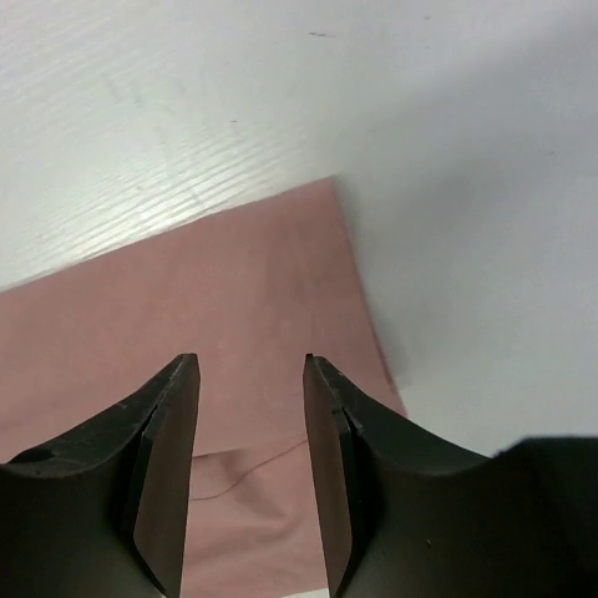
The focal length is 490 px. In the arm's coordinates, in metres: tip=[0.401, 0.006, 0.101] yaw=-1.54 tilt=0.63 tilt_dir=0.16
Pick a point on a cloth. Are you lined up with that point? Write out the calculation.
Cloth: at (251, 287)
Where the gripper would land if it went straight down: (269, 292)
Gap right in the picture ≈ -0.010 m
Gap up in the picture ≈ 0.002 m
Picture right, in the arm's axes = (cos(yaw), sin(yaw)) = (cos(-1.54), sin(-1.54)) = (0.031, -1.000)
Picture up, in the arm's axes = (-sin(yaw), cos(yaw)) = (1.000, 0.031)
Move = gap right · picture right + gap up · picture up = -0.010 · (0.031, -1.000) + 0.002 · (1.000, 0.031) = (0.002, 0.010) m
Goal = tip + move = (0.401, 0.006) + (0.002, 0.010) = (0.403, 0.016) m
Distance to move = √(0.002² + 0.010²) = 0.010 m
Lined up (within 0.02 m)? 0.010 < 0.02, so yes
